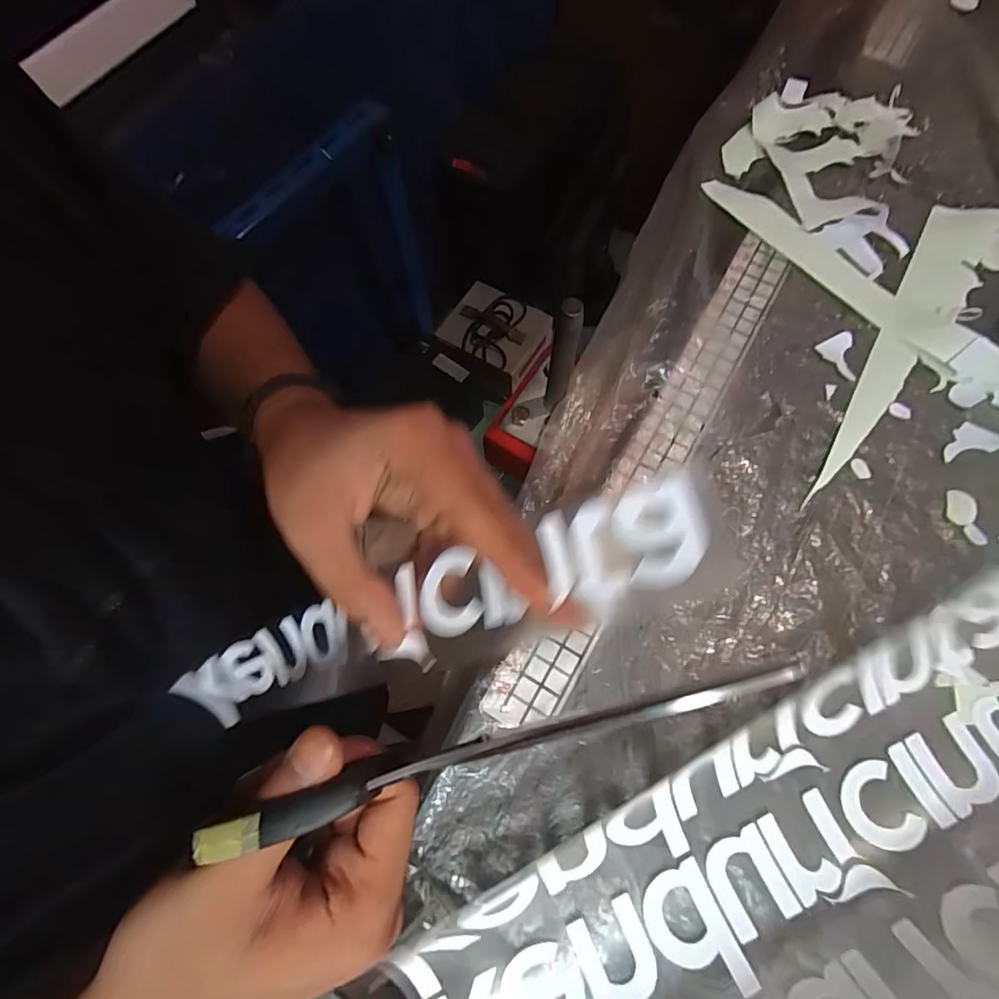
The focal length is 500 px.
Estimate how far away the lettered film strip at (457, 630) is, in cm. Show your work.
Opposite edges: (179, 697), (707, 512)
True size ≈ 25.0 cm
Size in the image = √((707 − 179)² + (697 − 512)²) = 559 px
Depth = focal length × true size / size in the image = 500 × 25.0 / 559 = 22.4 cm
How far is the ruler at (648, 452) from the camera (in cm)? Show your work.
Opposite edges: (776, 252), (508, 724)
True size ≈ 27.8 cm
Size in the image = √((776 − 508)² + (724 − 252)²) = 543 px
Depth = focal length × true size / size in the image = 500 × 27.8 / 543 = 25.6 cm
